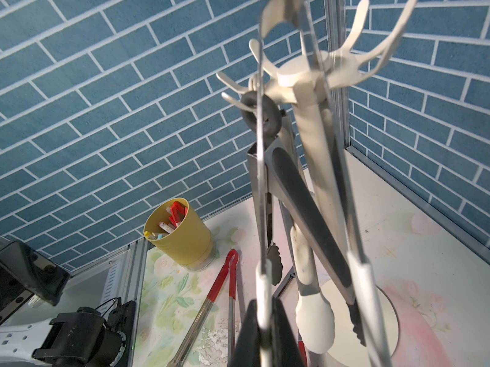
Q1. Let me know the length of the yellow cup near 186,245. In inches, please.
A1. Around 7.4 inches

